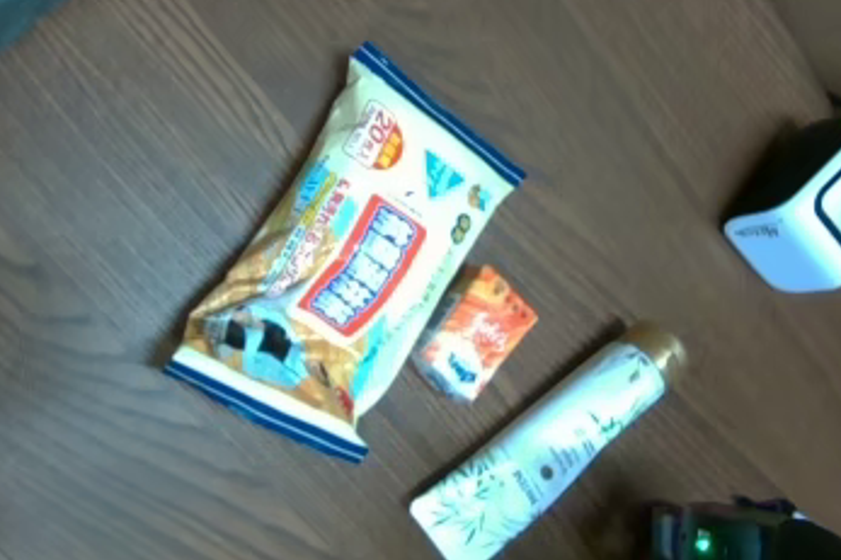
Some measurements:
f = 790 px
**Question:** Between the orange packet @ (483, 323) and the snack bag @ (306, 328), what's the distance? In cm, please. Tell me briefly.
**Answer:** Measured in 3D, the distance from the orange packet @ (483, 323) to the snack bag @ (306, 328) is 11.5 cm.

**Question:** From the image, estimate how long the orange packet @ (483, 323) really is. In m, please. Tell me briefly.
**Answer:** At its longest, the orange packet @ (483, 323) measures roughly 0.079 m.

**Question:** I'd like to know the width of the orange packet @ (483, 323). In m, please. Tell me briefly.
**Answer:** The width of the orange packet @ (483, 323) is 0.053 m.

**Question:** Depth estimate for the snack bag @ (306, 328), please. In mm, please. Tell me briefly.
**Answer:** The snack bag @ (306, 328) lies at roughly 463 mm from the camera.

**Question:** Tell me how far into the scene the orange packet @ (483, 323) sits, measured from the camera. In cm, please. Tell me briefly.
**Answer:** From the viewpoint of this photo, the orange packet @ (483, 323) is 49.7 cm away.

